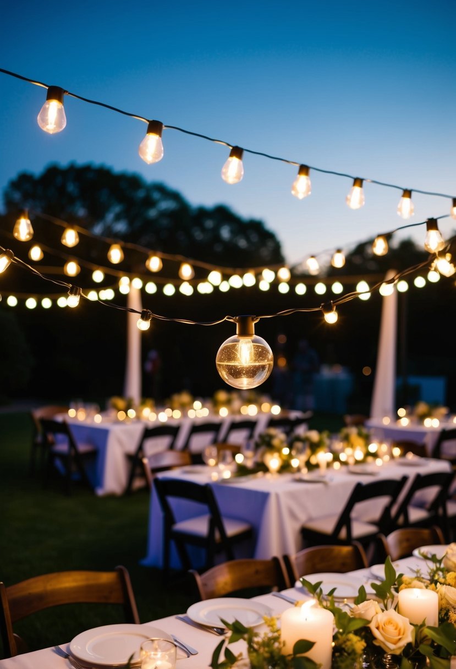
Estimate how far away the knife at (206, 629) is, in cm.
210.0
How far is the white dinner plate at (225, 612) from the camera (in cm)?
219.9
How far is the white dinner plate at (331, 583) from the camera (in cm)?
249.2
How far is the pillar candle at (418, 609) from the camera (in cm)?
173.6
